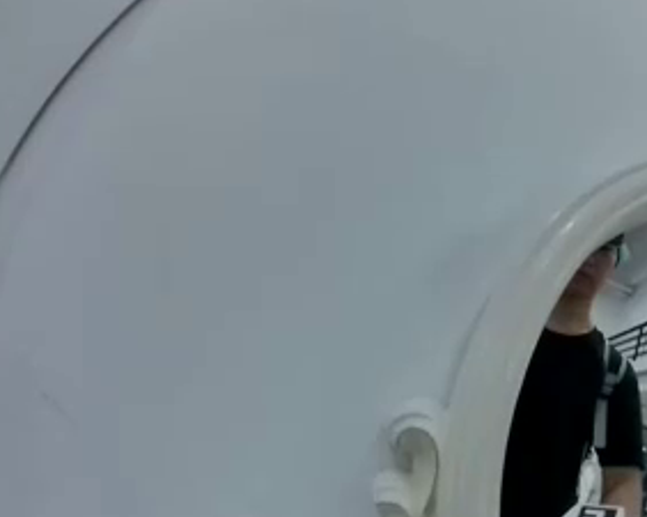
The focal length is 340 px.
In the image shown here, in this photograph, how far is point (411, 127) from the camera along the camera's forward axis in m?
0.365

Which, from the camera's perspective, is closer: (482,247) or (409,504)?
(409,504)

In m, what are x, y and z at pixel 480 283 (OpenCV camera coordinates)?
(0.128, 0.017, 0.275)

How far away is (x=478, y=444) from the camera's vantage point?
211 mm

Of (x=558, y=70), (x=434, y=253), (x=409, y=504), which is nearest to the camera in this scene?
(x=409, y=504)

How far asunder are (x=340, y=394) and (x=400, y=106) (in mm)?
301

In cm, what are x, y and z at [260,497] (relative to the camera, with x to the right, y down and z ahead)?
(-7.1, 19.4, 27.3)

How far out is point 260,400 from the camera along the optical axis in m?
0.302

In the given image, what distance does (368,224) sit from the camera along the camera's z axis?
0.329 m

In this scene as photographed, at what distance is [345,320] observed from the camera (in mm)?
302

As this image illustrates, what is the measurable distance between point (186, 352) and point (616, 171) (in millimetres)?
455

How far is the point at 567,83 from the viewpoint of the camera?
34.8 centimetres

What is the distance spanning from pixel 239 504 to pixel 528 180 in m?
0.397

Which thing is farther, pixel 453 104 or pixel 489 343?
pixel 453 104

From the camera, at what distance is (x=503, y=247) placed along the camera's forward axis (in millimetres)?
280

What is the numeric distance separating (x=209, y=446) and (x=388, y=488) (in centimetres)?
16.9

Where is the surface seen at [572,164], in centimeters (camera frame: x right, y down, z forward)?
(22.9, -11.0, 29.2)

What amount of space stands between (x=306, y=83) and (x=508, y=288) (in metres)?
0.349

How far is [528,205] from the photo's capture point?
11.33 inches

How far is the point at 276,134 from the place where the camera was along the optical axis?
1.404 feet

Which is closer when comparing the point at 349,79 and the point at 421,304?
the point at 421,304

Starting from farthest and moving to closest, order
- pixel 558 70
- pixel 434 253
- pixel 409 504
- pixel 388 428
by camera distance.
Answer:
pixel 558 70
pixel 434 253
pixel 388 428
pixel 409 504

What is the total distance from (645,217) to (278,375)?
1.250ft
